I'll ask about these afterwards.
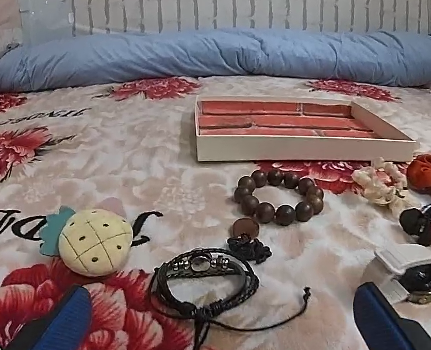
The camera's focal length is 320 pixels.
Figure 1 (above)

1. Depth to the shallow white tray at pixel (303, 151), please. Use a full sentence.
The camera sees the shallow white tray at pixel (303, 151) at a depth of 410 millimeters.
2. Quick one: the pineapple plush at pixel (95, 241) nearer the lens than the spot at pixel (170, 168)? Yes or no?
Yes.
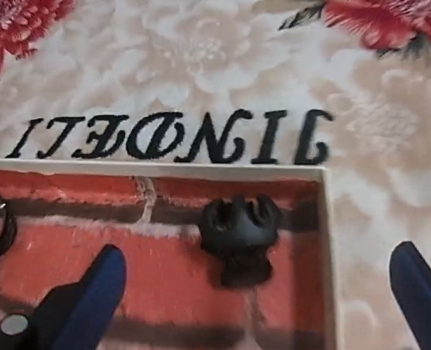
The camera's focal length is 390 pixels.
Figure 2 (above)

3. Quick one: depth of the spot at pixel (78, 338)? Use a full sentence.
The spot at pixel (78, 338) has a depth from the camera of 86 millimeters.
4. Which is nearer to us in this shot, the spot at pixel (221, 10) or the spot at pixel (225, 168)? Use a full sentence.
Of the spot at pixel (225, 168) and the spot at pixel (221, 10), the one nearer the lens is the spot at pixel (225, 168).
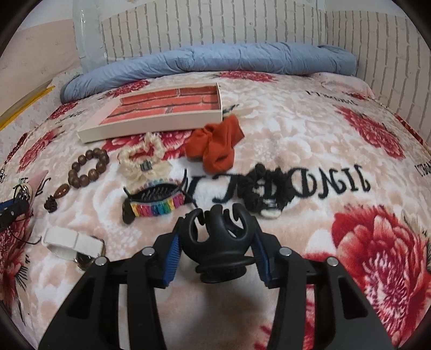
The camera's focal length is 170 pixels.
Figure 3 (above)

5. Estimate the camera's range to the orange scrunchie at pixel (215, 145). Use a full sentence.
In this image, the depth of the orange scrunchie at pixel (215, 145) is roughly 183 millimeters.
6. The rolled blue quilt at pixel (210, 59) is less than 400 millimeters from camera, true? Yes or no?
No.
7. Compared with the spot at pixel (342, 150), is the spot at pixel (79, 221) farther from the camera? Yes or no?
No.
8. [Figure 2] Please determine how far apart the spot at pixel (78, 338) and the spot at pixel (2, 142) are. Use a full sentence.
Between the spot at pixel (78, 338) and the spot at pixel (2, 142), the distance is 305 millimeters.
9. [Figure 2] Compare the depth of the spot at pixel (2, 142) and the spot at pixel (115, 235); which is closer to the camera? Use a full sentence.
Between the spot at pixel (115, 235) and the spot at pixel (2, 142), the nearer to the camera turns out to be the spot at pixel (115, 235).
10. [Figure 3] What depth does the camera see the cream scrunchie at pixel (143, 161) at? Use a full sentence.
The camera sees the cream scrunchie at pixel (143, 161) at a depth of 209 millimeters.
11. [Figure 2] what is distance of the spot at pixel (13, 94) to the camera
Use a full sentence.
In camera coordinates, the spot at pixel (13, 94) has a depth of 371 millimeters.
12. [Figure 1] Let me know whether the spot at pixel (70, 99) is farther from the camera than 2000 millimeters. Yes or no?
No.
